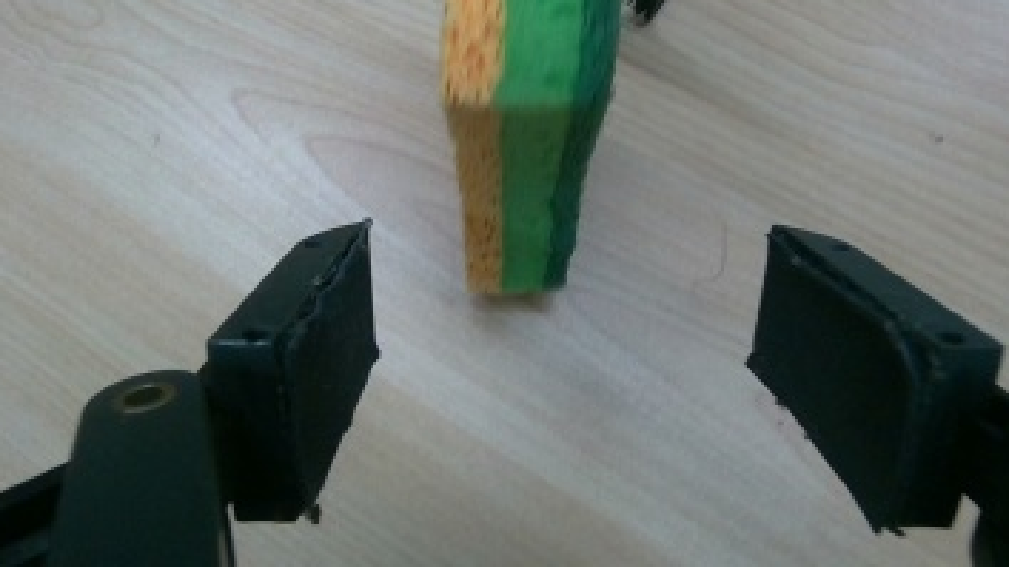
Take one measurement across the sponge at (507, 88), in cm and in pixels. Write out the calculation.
Real size: about 2.4 cm
Opposite edges: (443, 88), (608, 88)
Size in the image = 608 - 443 = 165 px
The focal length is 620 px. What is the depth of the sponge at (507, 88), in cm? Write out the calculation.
Depth = focal length * real size / size in the image = 620 * 2.4 / 165 = 9.0 cm
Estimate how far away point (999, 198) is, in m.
0.19
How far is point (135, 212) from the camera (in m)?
0.18
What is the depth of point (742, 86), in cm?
20.2
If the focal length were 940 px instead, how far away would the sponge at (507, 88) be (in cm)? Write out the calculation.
Depth = focal length * real size / size in the image = 940 * 2.4 / 165 = 13.7 cm
